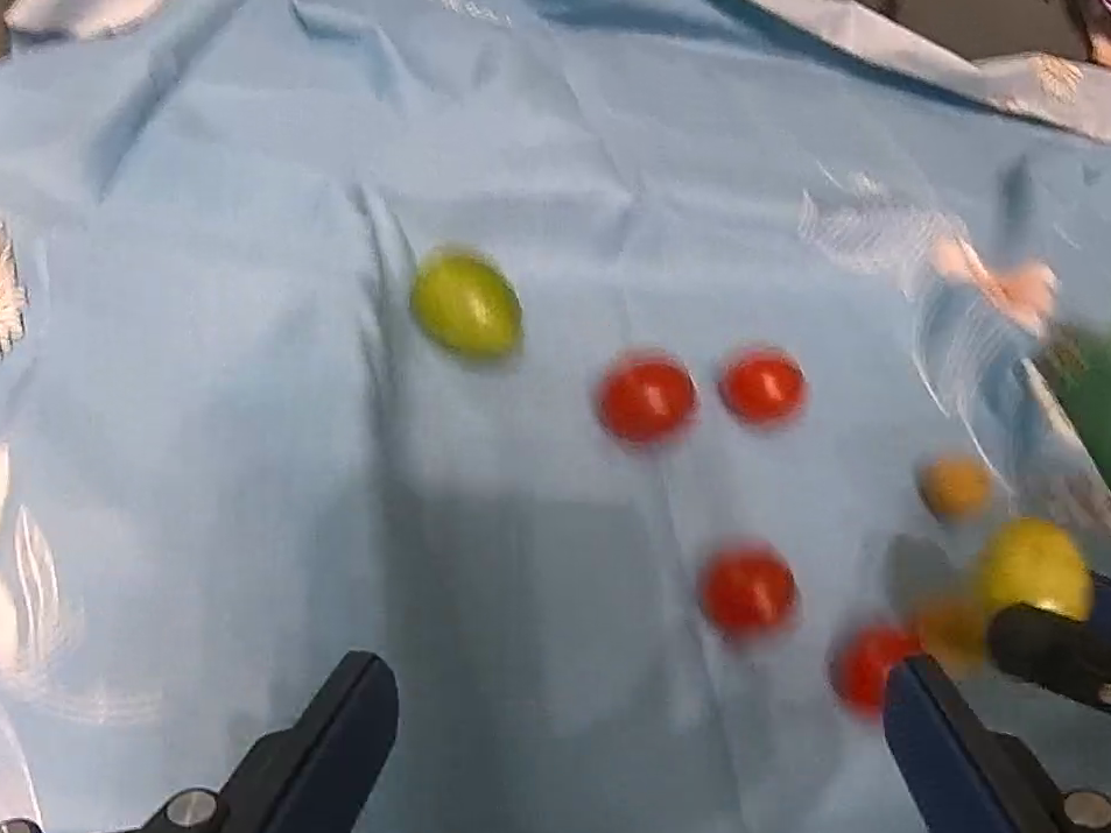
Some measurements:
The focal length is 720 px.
Is the green fruit at <468, 303> too wide for the jaws at an opening of 18 millimetres?
[A] Yes
[B] No
Answer: A
The orange fruit at <957, 487> is where the green fruit at <468, 303> has to end up. Which way does it move, left or right?
[A] right
[B] left
Answer: A
If the green fruit at <468, 303> were slid to the orange fruit at <957, 487>, which way would it move in the image, down or up?
[A] up
[B] down
Answer: B
